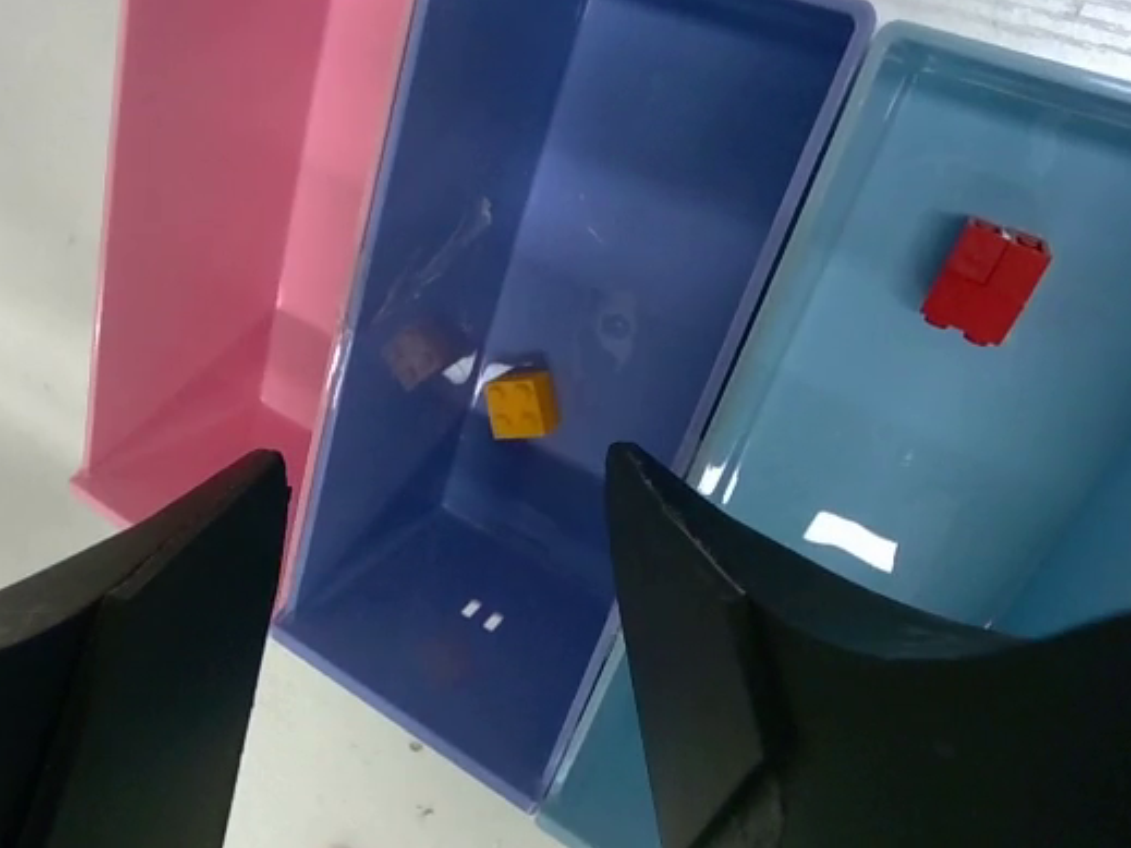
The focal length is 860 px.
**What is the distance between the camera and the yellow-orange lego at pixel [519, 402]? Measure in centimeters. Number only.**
23.1

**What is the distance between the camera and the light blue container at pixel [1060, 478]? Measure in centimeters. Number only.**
18.1

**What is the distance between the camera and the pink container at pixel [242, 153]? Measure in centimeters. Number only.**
23.6

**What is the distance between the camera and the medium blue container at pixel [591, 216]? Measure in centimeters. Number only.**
21.9

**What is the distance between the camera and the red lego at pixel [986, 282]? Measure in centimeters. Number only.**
16.6

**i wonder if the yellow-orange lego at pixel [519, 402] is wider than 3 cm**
no

